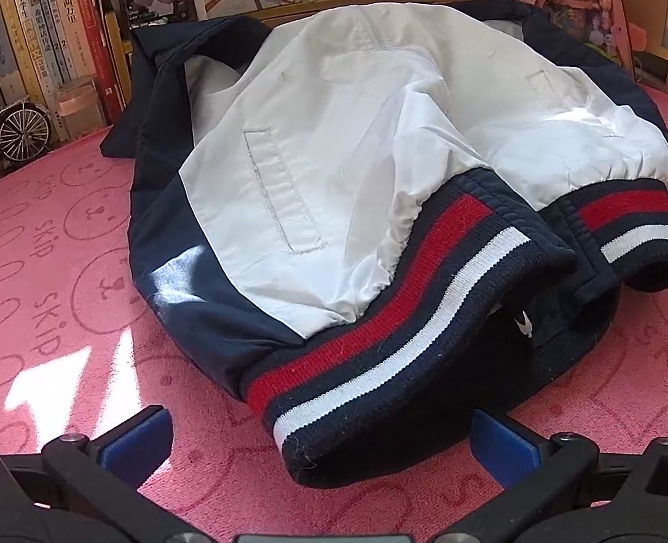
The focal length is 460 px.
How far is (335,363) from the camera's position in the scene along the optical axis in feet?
0.48

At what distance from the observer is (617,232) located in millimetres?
176

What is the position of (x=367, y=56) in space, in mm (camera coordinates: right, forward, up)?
(27, 337, 171)

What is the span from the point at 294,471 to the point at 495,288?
80 millimetres

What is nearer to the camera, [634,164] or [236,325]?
[236,325]

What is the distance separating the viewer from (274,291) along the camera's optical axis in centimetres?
19.0

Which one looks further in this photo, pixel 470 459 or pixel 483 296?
pixel 470 459

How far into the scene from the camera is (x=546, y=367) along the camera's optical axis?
173 mm

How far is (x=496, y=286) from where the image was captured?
5.11 inches

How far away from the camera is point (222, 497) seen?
149 millimetres

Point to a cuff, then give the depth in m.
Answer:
(627,226), 0.175 m

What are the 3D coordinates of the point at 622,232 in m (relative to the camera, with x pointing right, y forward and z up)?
(0.128, 0.175, 0.019)

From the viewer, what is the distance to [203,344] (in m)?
0.16

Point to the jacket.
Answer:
(356,158)

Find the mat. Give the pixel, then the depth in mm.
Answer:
[19, 294], 245 mm

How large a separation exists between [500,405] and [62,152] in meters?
0.47

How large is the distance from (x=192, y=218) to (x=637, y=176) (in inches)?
9.49

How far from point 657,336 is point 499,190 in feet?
0.42

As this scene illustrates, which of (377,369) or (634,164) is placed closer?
(377,369)

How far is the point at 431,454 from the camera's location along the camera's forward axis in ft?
0.48
